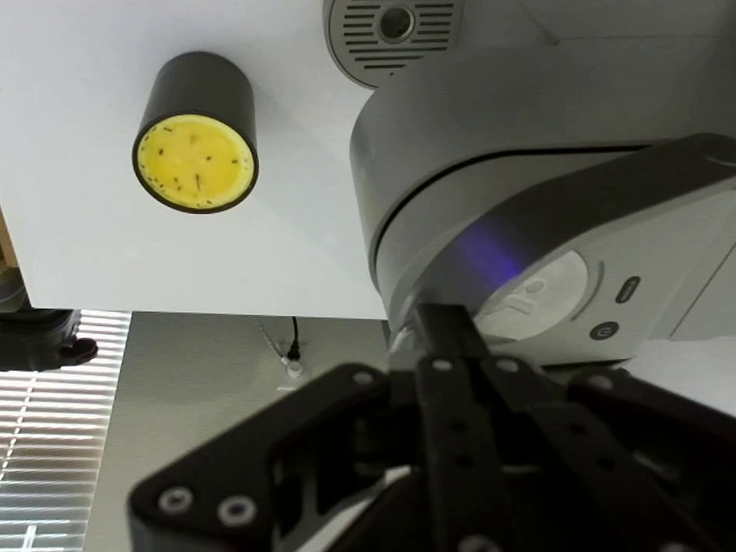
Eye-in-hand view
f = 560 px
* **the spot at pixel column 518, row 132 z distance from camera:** 0.214 meters.
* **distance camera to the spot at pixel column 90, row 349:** 1.082 meters.
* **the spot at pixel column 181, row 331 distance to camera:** 1.123 meters.
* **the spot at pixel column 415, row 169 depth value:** 0.218 meters.
